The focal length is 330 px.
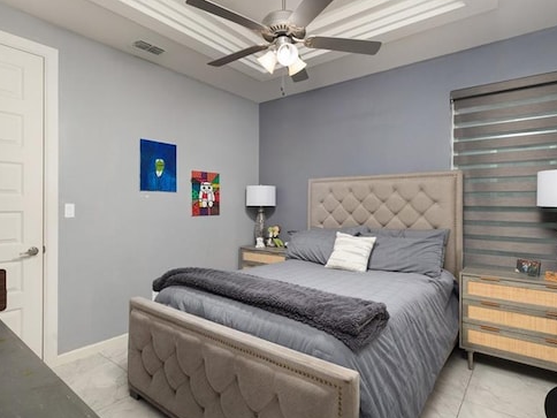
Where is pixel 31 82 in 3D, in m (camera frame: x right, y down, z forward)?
(-1.90, -0.98, 2.58)

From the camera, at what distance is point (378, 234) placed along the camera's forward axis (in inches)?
125

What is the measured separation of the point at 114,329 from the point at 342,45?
304 cm

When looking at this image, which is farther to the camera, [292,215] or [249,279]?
[292,215]

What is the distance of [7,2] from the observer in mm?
2414

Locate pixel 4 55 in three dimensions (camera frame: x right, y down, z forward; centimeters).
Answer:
(-200, -112, 244)

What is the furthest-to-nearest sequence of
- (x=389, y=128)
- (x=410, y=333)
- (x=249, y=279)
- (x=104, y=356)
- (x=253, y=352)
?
1. (x=389, y=128)
2. (x=104, y=356)
3. (x=249, y=279)
4. (x=410, y=333)
5. (x=253, y=352)

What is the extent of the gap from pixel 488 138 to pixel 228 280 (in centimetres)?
259

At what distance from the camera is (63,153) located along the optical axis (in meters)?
2.75

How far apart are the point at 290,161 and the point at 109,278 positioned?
2.46 metres

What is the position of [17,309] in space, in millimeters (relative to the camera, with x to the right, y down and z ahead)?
(-1949, 749, 2520)

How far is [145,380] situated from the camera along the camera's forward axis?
2058 millimetres

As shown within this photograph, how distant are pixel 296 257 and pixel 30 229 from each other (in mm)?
2262

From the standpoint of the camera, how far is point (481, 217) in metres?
2.91

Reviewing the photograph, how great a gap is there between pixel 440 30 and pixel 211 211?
292cm

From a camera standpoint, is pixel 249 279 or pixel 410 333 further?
pixel 249 279

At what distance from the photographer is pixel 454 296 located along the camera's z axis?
8.69 ft

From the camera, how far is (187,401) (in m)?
1.78

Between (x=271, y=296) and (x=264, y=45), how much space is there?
1.53 meters

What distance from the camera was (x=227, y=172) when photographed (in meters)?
4.17

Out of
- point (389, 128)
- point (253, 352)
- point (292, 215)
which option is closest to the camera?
point (253, 352)

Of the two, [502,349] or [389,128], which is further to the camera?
[389,128]

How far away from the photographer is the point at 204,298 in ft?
6.42
